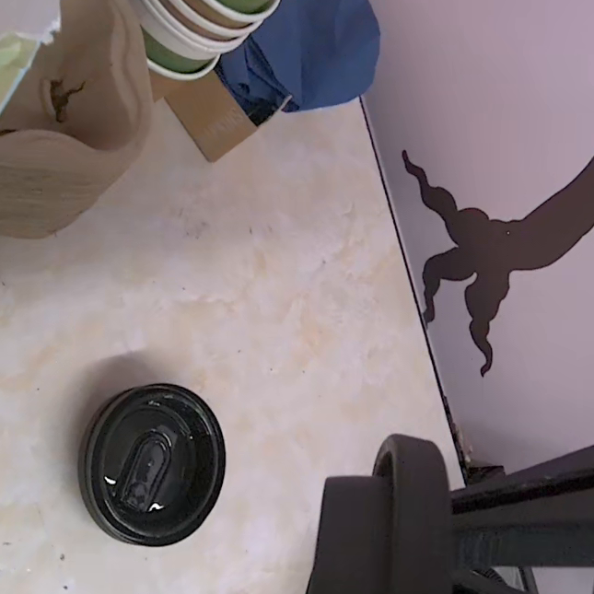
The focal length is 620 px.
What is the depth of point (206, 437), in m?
0.396
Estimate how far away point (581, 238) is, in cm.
60.3
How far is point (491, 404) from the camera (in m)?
0.704
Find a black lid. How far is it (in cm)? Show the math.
Position in the image: (156, 449)
Endpoints: (80, 465), (225, 465)
Span in pixels = 225 - 80 = 145 px
Physical span ≈ 9.1 cm
Depth = focal length * physical span / span in pixels = 620 * 9.1 / 145 = 38.9 cm
